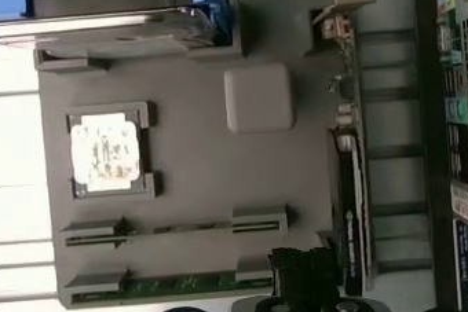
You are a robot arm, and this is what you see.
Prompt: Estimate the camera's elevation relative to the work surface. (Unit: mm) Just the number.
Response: 372

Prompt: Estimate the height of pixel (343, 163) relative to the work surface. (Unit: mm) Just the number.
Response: 81

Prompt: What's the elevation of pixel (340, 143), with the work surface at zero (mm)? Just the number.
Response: 73

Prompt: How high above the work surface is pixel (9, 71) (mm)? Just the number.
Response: 0

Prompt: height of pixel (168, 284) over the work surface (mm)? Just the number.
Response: 19

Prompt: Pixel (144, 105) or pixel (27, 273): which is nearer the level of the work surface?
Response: pixel (27, 273)

